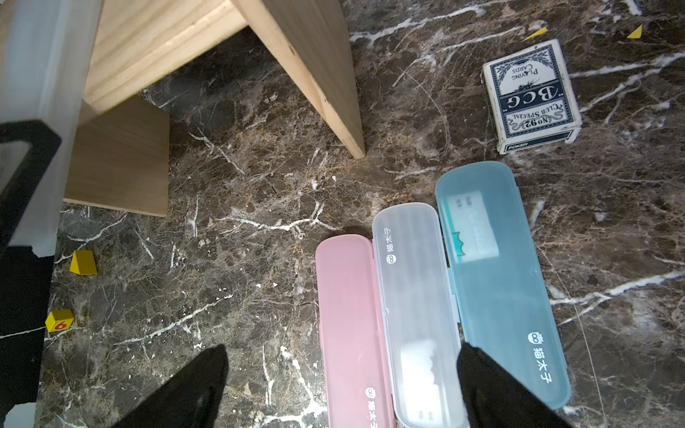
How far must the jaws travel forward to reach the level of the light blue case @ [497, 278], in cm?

12.3cm

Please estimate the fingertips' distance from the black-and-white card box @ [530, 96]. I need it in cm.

29.2cm

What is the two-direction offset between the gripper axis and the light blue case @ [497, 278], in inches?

Right: 6.0in, down: 2.5in

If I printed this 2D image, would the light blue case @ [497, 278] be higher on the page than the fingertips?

Yes

